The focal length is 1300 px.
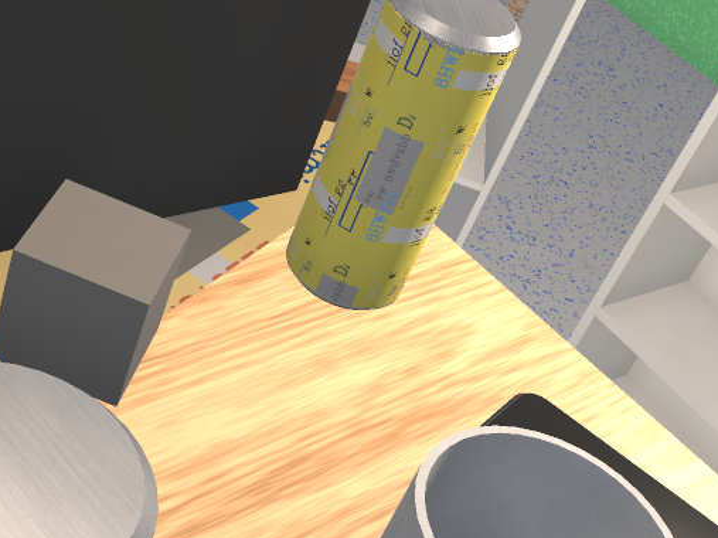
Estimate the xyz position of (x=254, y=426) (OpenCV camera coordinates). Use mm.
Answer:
(-38, 58, 473)

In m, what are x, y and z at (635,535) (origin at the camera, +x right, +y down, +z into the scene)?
(0.084, 0.081, 0.398)

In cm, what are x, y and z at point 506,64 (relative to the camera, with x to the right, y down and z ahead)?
(5.4, -7.6, 48.8)

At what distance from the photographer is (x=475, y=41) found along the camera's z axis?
1.550 ft

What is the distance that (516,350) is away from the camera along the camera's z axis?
0.566m

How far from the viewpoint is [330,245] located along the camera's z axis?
528 mm

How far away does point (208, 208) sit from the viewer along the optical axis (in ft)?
1.866

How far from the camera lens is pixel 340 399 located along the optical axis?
501 mm

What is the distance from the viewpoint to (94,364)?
44.6 cm

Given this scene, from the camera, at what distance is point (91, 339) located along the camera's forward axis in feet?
1.445

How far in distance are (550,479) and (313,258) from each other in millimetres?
163

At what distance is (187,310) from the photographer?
51.0 cm

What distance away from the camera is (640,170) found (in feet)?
8.883
